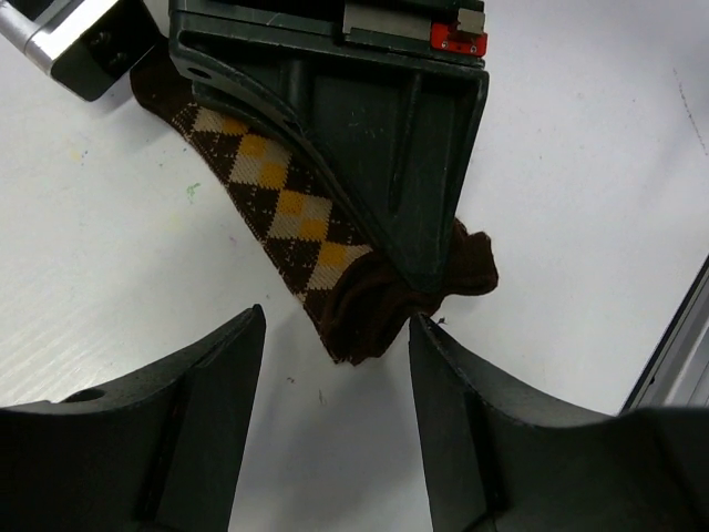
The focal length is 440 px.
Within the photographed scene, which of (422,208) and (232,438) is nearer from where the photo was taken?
(232,438)

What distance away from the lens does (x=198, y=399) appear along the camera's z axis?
89 millimetres

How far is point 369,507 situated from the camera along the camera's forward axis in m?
0.170

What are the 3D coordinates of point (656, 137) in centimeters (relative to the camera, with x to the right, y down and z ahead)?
(19.7, -8.5, 27.8)

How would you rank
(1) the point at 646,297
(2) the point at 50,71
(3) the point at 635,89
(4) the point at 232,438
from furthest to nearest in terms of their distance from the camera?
(3) the point at 635,89, (1) the point at 646,297, (2) the point at 50,71, (4) the point at 232,438

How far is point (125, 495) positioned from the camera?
6.4 centimetres

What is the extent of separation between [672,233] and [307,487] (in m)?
0.249

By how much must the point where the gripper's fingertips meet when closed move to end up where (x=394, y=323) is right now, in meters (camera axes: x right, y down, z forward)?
(0.023, 0.005, 0.032)

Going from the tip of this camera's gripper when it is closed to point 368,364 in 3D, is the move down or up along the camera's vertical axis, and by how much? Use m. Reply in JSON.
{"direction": "down", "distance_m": 0.024}

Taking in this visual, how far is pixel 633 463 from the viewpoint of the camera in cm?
3.5

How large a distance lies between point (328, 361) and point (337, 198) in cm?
6.9

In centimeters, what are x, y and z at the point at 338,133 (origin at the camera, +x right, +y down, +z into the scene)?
(-0.5, -4.6, 14.9)

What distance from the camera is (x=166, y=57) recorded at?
0.651 ft

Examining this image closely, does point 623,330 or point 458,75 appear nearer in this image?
point 458,75

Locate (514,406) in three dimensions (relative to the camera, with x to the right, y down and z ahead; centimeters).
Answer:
(2.7, 2.3, 7.2)

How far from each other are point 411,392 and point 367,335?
34mm

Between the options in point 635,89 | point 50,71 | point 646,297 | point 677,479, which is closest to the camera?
point 677,479

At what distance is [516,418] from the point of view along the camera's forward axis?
6.1 centimetres

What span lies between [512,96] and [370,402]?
0.651 ft

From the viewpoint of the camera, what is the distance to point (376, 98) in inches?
5.88

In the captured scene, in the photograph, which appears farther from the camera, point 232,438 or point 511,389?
point 232,438

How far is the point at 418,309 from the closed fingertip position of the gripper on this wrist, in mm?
43

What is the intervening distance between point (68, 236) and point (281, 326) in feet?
0.312

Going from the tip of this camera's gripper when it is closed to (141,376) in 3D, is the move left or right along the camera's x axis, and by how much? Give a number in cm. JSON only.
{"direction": "left", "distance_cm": 3.6}

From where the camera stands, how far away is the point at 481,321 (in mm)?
207

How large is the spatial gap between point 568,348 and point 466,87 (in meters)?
0.139

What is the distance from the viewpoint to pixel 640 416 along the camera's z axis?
1.36 inches
